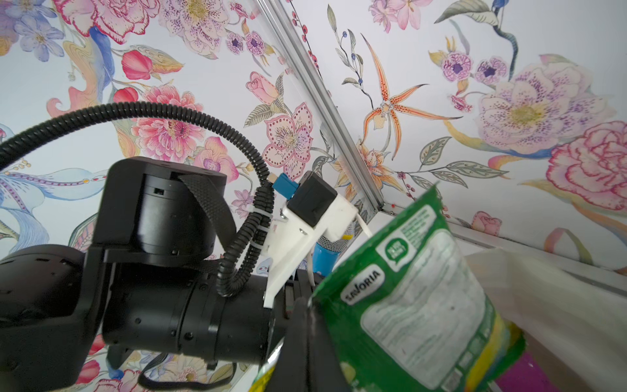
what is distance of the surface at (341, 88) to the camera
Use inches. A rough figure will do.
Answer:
about 19 in
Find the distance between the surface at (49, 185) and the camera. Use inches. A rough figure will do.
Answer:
about 14 in
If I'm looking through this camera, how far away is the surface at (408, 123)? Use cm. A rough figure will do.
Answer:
about 42 cm
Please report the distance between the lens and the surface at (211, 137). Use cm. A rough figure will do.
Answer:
about 45 cm
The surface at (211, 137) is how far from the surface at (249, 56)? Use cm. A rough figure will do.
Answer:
about 18 cm
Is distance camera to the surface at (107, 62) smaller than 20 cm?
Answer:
no
